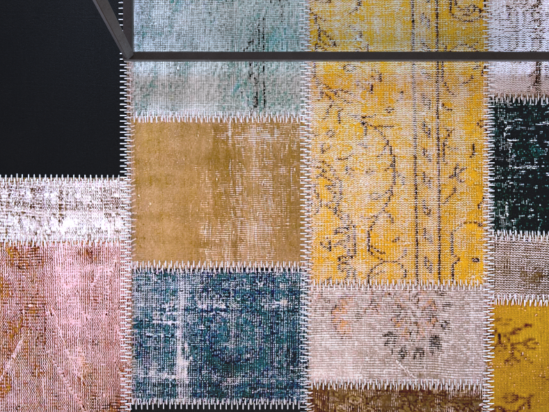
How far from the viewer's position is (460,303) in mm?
1013

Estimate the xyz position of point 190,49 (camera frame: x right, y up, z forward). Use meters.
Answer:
(-0.14, 0.26, 1.02)

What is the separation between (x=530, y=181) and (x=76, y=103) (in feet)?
2.49

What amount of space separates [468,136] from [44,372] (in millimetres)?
802

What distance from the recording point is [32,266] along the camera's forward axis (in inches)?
41.1

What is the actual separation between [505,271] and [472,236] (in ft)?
0.26

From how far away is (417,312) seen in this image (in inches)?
40.1

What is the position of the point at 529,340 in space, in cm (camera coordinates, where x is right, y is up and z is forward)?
(42, -22, 101)

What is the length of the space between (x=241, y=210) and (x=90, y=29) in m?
0.39

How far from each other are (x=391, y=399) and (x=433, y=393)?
71 millimetres

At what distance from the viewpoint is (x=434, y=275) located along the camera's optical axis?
101 centimetres

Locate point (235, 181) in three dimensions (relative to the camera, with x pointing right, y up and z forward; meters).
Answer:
(-0.06, 0.04, 1.02)

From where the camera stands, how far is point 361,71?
1006 mm

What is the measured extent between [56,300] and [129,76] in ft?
1.28

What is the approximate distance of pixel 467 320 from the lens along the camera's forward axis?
3.32ft

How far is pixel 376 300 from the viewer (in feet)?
3.34

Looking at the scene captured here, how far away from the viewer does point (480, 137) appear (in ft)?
3.28

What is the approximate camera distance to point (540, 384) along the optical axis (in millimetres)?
1012
